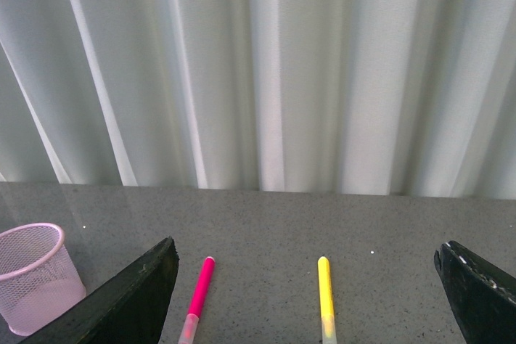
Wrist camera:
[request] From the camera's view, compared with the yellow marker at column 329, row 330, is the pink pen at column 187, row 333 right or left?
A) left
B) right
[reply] A) left
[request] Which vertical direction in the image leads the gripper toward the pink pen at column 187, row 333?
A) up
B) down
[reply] B) down
